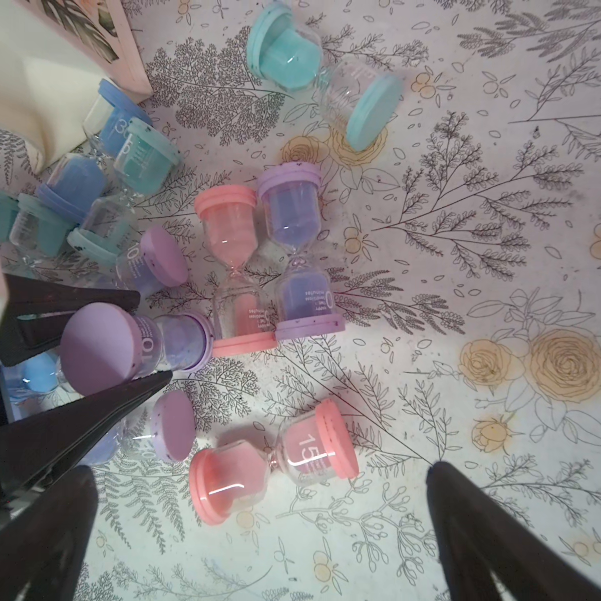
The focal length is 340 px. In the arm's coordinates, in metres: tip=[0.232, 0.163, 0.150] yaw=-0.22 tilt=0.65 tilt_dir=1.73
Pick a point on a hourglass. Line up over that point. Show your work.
Hourglass: at (227, 203)
Where the gripper would land: (312, 410)
Offset right in the image ≈ -0.052 m
Offset up in the image ≈ 0.124 m
Image right, in the arm's axes = (cos(yaw), sin(yaw)) = (cos(-0.22), sin(-0.22)) = (0.976, -0.218)
Image up, in the arm's axes = (-sin(yaw), cos(yaw)) = (0.218, 0.976)
Move = offset right × image right + offset up × image up = -0.052 × (0.976, -0.218) + 0.124 × (0.218, 0.976) = (-0.024, 0.132) m
New position = tip + move = (0.232, 0.163) + (-0.024, 0.132) = (0.208, 0.295) m
Length of the move = √((-0.024)² + 0.132²) = 0.134 m
Lined up to begin with (within 0.02 m)? 0.134 ≥ 0.02, so no
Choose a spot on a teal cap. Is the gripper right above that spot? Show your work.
Teal cap: at (377, 105)
Where the gripper would land: (312, 410)
Offset right in the image ≈ 0.044 m
Offset up in the image ≈ 0.169 m
Image right, in the arm's axes = (cos(yaw), sin(yaw)) = (cos(-0.22), sin(-0.22)) = (0.976, -0.218)
Image up, in the arm's axes = (-sin(yaw), cos(yaw)) = (0.218, 0.976)
Move = offset right × image right + offset up × image up = 0.044 × (0.976, -0.218) + 0.169 × (0.218, 0.976) = (0.080, 0.155) m
New position = tip + move = (0.232, 0.163) + (0.080, 0.155) = (0.312, 0.318) m
Length of the move = √(0.080² + 0.155²) = 0.174 m
Lined up (within 0.02 m)? 0.174 ≥ 0.02, so no
